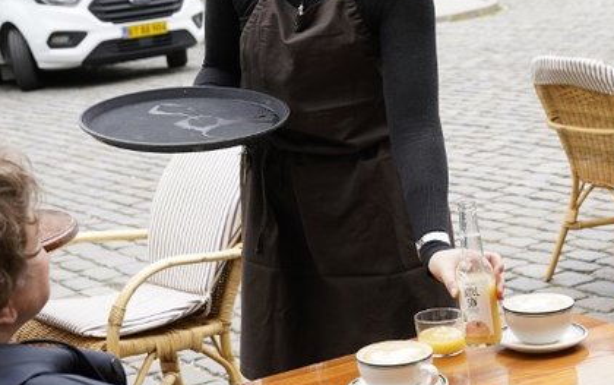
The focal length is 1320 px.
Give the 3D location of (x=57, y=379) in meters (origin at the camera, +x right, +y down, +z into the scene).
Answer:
(-0.34, 0.26, 1.83)

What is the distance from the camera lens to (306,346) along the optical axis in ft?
10.3

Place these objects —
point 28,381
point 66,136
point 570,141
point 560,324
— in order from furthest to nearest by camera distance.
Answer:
point 66,136, point 570,141, point 560,324, point 28,381

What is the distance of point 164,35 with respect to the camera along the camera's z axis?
14173mm

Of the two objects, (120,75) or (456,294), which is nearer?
(456,294)

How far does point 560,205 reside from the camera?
7474mm

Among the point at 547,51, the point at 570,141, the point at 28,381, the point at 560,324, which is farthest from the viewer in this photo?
the point at 547,51

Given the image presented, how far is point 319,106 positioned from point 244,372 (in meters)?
0.72

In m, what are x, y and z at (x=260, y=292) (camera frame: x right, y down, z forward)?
(-0.11, 0.24, 3.15)

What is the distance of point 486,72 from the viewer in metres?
12.8

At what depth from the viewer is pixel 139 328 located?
14.2 feet

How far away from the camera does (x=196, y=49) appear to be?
673 inches

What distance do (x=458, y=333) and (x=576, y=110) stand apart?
3304 millimetres

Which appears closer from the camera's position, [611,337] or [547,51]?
[611,337]

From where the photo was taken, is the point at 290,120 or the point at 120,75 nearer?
the point at 290,120

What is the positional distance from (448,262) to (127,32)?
11.6 m

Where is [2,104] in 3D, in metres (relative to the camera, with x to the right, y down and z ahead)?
(-3.10, -0.90, 13.70)

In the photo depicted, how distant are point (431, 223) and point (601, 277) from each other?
342 cm

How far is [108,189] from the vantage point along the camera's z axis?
908 cm

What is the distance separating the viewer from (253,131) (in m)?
2.77

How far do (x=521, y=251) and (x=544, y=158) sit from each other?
224 centimetres

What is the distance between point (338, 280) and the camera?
308 cm

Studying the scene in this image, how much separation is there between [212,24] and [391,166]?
546 mm
